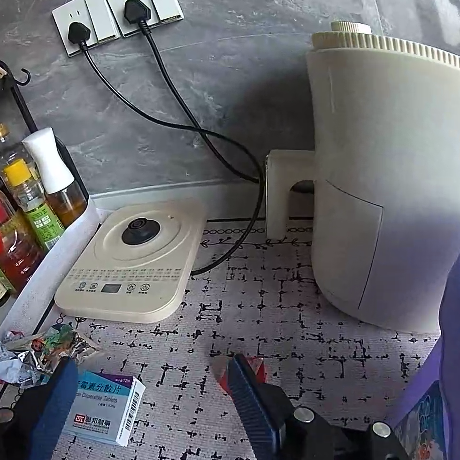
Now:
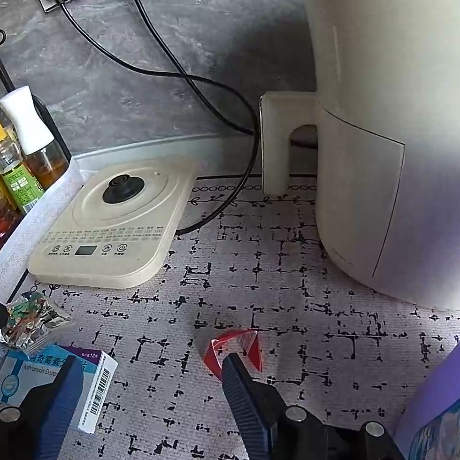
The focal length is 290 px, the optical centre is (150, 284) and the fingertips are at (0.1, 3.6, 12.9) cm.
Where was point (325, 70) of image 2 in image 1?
[323, 139]
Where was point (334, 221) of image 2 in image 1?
[327, 266]
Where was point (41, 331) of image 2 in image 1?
[76, 360]
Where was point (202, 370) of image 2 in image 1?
[217, 391]
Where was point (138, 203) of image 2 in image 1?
[155, 245]
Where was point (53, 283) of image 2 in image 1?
[79, 316]
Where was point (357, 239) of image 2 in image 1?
[345, 279]
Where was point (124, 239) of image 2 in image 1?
[146, 279]
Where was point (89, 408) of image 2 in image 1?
[124, 425]
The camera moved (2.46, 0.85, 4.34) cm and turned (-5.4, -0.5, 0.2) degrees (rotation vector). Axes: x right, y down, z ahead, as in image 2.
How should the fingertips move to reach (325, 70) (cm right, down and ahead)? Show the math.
Same point in image 1: (323, 139)
Lens distortion: too large to triangulate
Depth ~ 12.1 cm
Right of the camera ~ 11.3 cm
Down from the camera ~ -13.7 cm
From the fingertips = (right, down, depth) - fingertips = (11.3, -13.7, 12.1) - (0.1, 3.6, 12.9) = (11.2, -17.3, -0.8) cm
Between the fingers? no
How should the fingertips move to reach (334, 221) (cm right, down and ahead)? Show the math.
Same point in image 1: (327, 266)
Lens distortion: too large to triangulate
Depth ~ 18.9 cm
Right of the camera ~ 14.4 cm
Down from the camera ~ -4.9 cm
From the fingertips = (right, down, depth) - fingertips = (14.4, -4.9, 18.9) - (0.1, 3.6, 12.9) = (14.3, -8.5, 6.0) cm
Between the fingers? no
